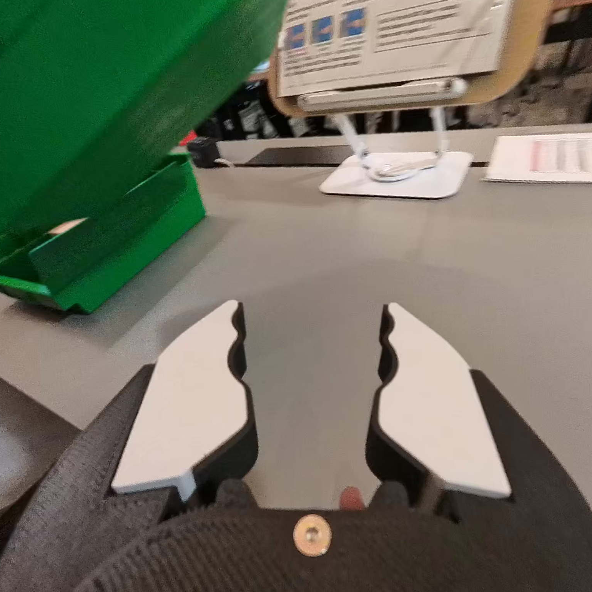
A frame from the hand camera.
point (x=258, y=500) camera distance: 21 centimeters
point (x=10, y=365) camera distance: 39 centimeters
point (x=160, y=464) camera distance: 6 centimeters
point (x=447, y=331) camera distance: 28 centimeters
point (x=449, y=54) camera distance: 35 centimeters
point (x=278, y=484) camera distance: 21 centimeters
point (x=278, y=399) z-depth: 27 centimeters
